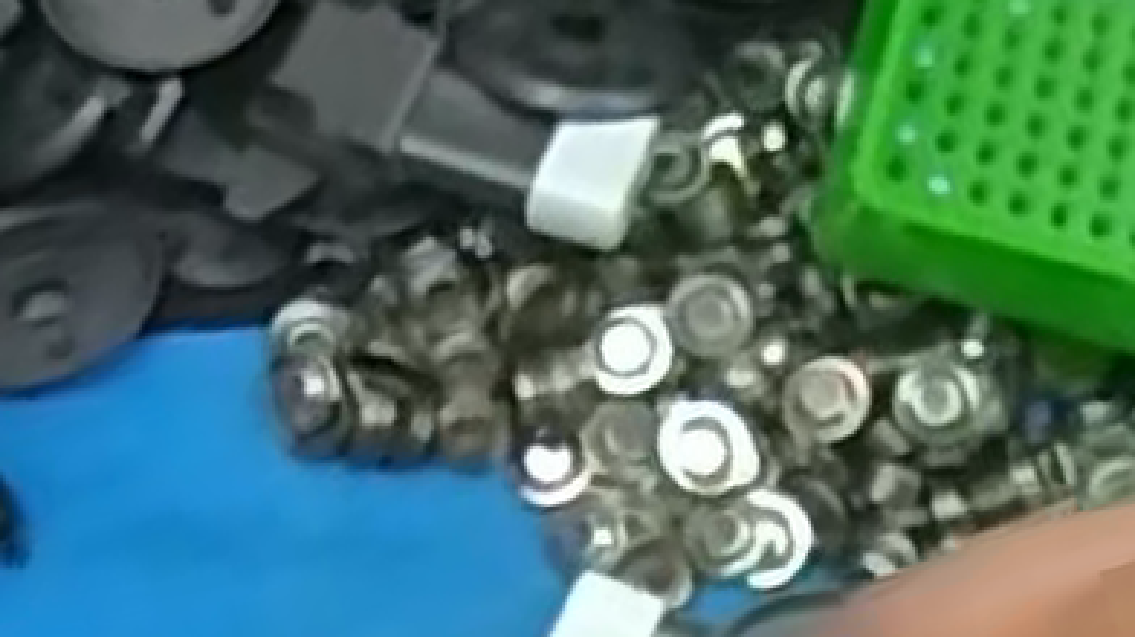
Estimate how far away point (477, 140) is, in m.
0.379
